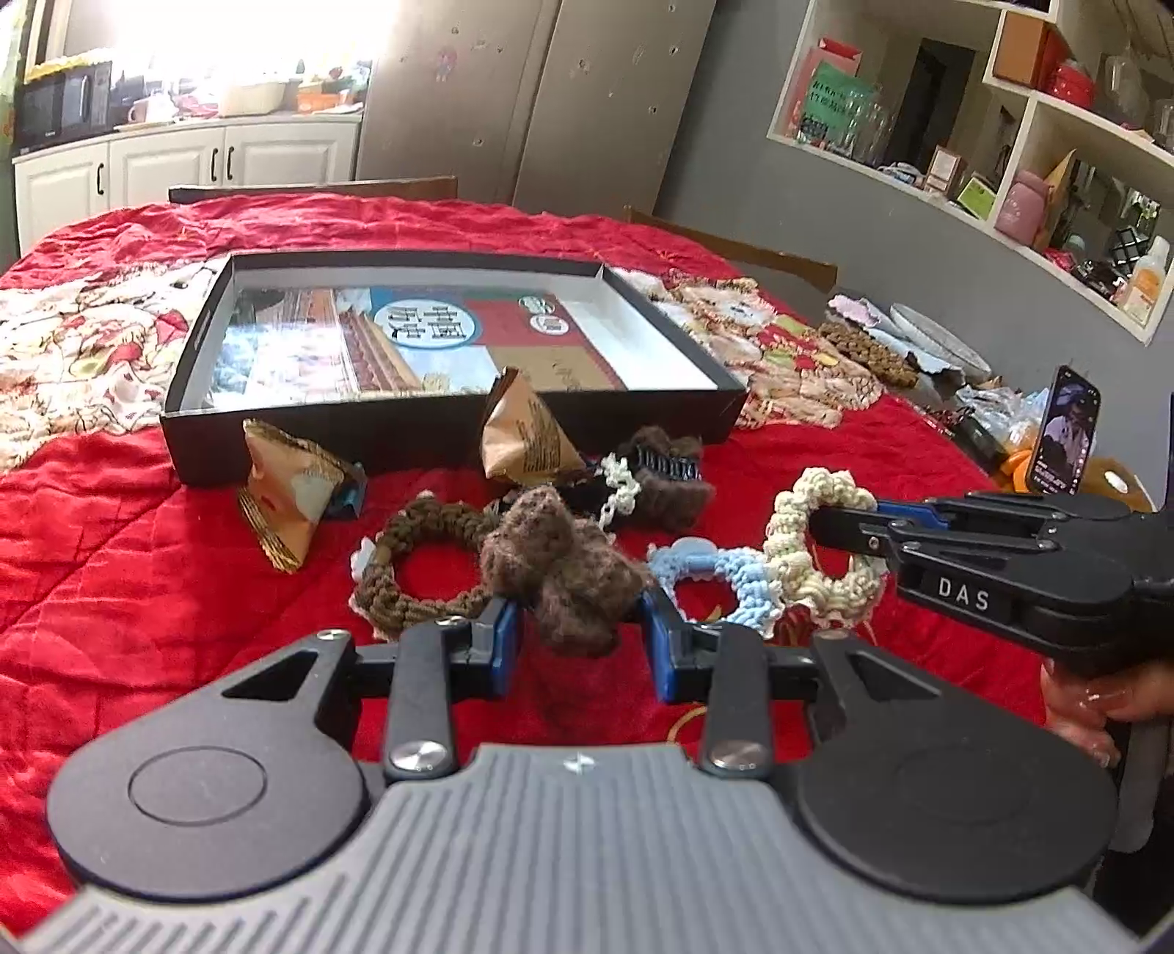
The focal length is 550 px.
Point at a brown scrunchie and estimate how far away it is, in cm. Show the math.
Position in the image: (552, 561)
Edge pixels: (502, 520), (616, 626)
Span in pixels = sqrt((616 - 502)**2 + (626 - 520)**2) = 156 px
True span ~ 3.9 cm
Distance = focal length * true span / span in pixels = 550 * 3.9 / 156 = 13.8 cm
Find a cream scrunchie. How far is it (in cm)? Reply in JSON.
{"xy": [845, 601], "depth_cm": 21.0}
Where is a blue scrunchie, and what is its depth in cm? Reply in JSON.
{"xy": [690, 558], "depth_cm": 23.4}
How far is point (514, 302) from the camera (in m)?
0.420
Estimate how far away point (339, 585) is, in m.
0.195
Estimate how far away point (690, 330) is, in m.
0.482
